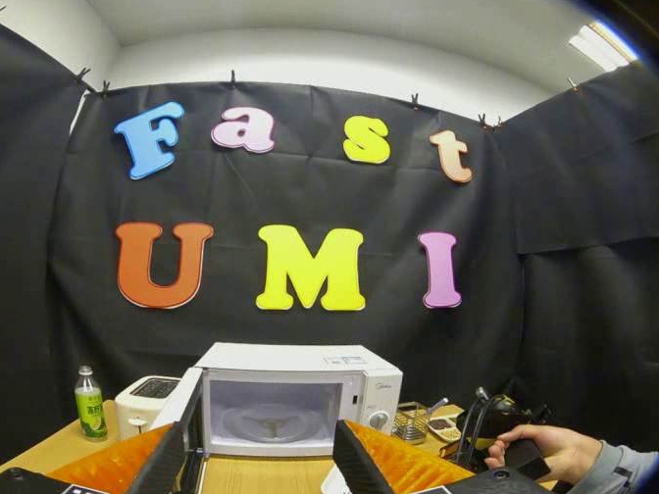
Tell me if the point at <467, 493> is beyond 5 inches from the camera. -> no
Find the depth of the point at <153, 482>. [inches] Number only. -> 2.7
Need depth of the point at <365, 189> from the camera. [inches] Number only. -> 42.4
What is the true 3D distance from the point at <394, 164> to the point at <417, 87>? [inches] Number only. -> 22.7
